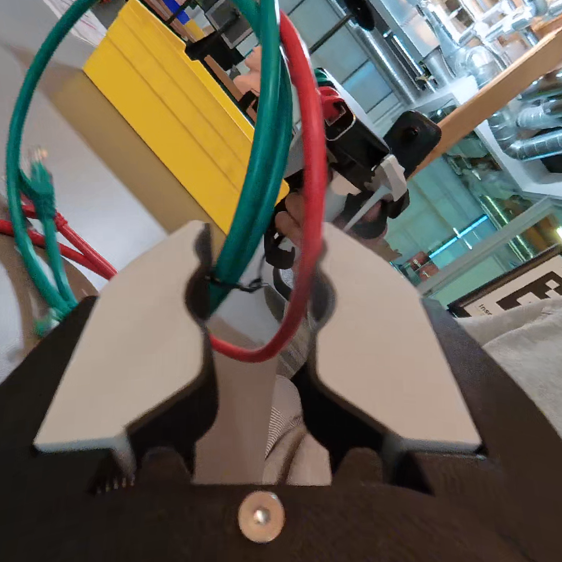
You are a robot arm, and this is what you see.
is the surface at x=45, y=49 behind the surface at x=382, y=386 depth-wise Yes.
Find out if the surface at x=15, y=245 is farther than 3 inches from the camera Yes.
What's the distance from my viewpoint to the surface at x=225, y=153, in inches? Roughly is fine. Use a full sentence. From the viewpoint of this photo, the surface at x=225, y=153 is 18 inches away.
